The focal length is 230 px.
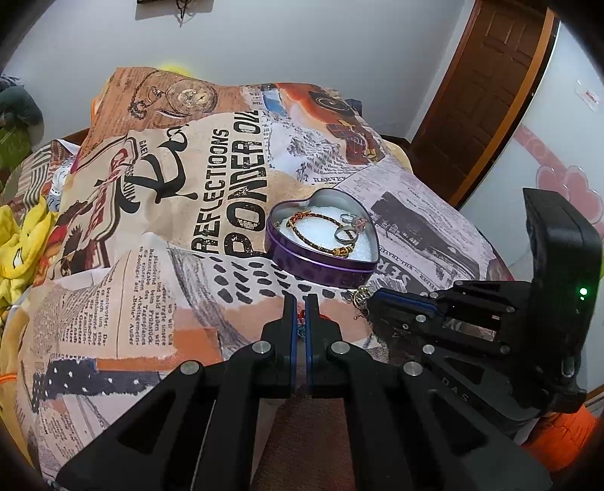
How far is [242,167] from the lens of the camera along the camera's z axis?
0.259 m

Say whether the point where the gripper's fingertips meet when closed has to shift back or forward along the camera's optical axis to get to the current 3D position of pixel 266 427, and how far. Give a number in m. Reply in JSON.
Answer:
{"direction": "back", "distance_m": 0.042}

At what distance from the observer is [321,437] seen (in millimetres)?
92

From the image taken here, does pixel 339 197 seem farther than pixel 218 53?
No

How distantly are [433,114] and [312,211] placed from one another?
6.978 ft

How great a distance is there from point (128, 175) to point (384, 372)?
27.4 cm

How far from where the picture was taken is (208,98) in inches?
16.85

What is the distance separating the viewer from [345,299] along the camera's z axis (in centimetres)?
18.7

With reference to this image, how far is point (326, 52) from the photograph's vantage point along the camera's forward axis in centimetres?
107.8

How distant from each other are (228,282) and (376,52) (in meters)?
1.772

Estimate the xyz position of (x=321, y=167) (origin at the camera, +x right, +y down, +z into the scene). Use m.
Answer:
(0.026, -0.107, 0.317)

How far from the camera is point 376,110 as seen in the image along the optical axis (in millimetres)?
1605

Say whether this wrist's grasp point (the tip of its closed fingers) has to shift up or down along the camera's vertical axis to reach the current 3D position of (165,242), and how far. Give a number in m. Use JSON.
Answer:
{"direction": "up", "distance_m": 0.035}

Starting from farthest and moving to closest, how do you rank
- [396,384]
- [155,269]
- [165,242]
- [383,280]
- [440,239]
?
1. [440,239]
2. [383,280]
3. [165,242]
4. [155,269]
5. [396,384]

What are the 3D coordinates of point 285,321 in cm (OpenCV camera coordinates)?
(-0.7, 3.3, 9.4)

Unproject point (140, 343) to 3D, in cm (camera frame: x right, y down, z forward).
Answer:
(-8.6, 5.3, 9.2)

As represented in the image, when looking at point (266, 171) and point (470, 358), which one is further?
point (266, 171)

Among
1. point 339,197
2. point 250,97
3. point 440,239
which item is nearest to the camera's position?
point 339,197

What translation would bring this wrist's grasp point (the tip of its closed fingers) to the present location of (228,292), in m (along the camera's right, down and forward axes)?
(-0.049, -0.002, 0.014)

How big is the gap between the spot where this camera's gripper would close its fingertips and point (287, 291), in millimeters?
49

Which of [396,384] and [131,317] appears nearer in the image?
[396,384]

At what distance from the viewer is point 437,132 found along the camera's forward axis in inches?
64.01

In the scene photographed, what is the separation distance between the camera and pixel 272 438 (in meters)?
0.086

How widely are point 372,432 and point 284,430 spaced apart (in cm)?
7.3

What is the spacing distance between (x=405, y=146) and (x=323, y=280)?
2.300m

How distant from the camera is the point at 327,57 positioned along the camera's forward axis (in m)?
1.116

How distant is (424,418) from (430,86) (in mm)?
2358
